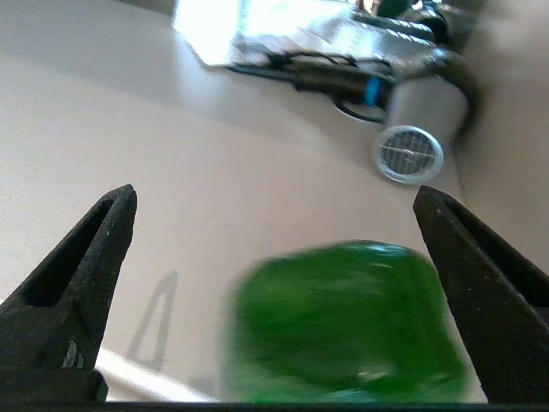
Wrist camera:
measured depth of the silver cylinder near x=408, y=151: 27.7 cm
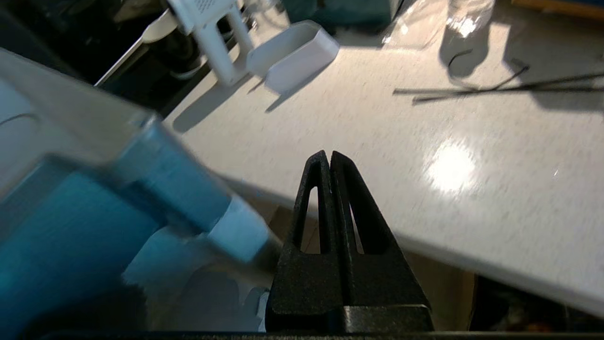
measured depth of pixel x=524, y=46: 45.8 cm
